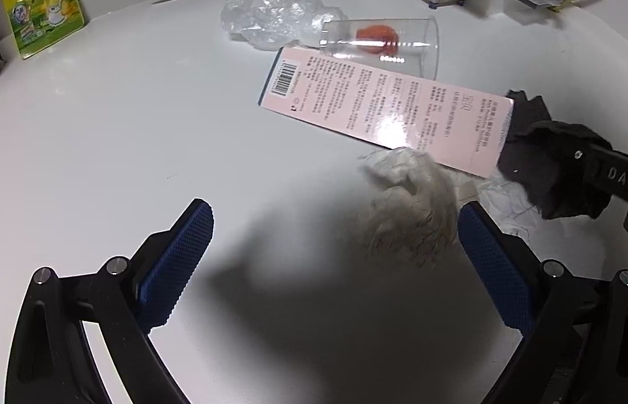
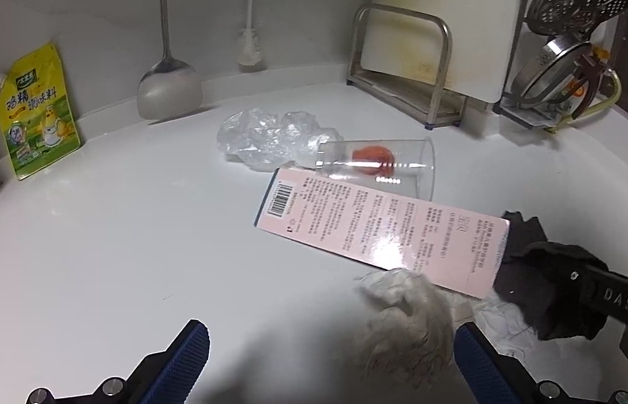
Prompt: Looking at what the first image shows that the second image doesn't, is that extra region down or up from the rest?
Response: down

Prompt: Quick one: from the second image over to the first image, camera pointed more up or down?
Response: down

